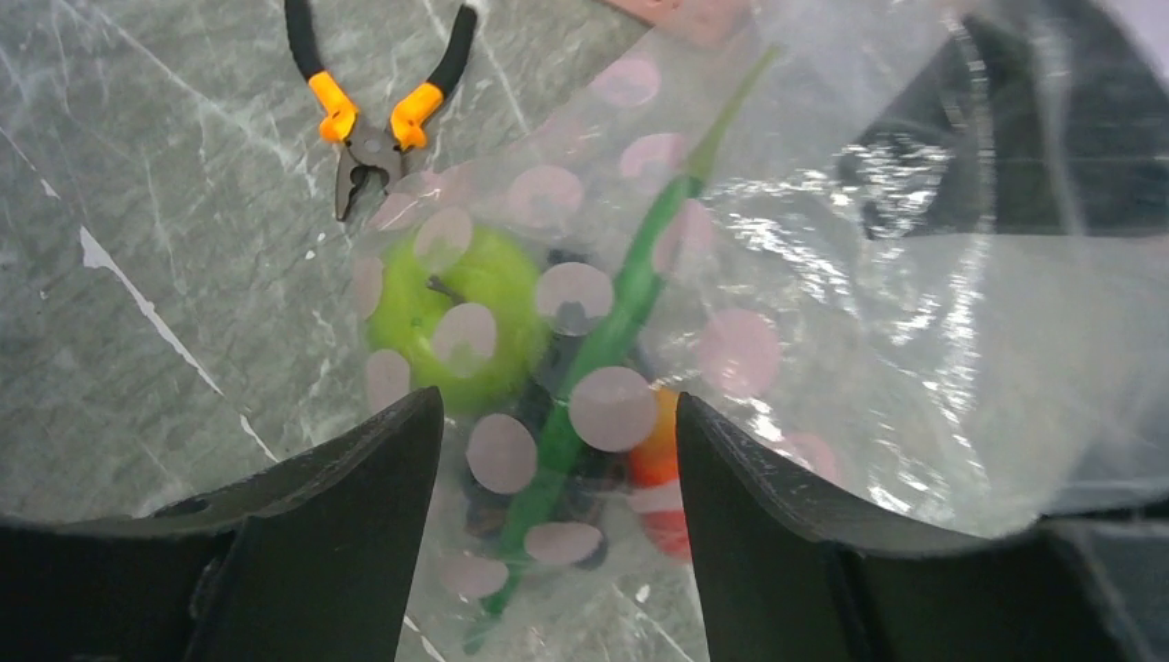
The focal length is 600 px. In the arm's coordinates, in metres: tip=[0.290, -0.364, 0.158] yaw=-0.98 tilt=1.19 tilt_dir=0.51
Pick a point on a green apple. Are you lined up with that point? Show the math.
Green apple: at (448, 311)
Going straight down, the gripper lands at: (505, 456)
Gap right in the image ~ -0.031 m
Gap up in the image ~ 0.046 m
Image right, in the arm's axes = (cos(yaw), sin(yaw)) = (cos(-0.98), sin(-0.98)) = (0.557, -0.830)
Image up, in the arm's axes = (-sin(yaw), cos(yaw)) = (0.830, 0.557)
Move = gap right * image right + gap up * image up = -0.031 * (0.557, -0.830) + 0.046 * (0.830, 0.557) = (0.021, 0.051) m
Goal = tip + move = (0.290, -0.364) + (0.021, 0.051) = (0.311, -0.313) m
Distance to move = sqrt(0.021**2 + 0.051**2) = 0.055 m
Lined up (within 0.02 m)? 0.055 >= 0.02, so no
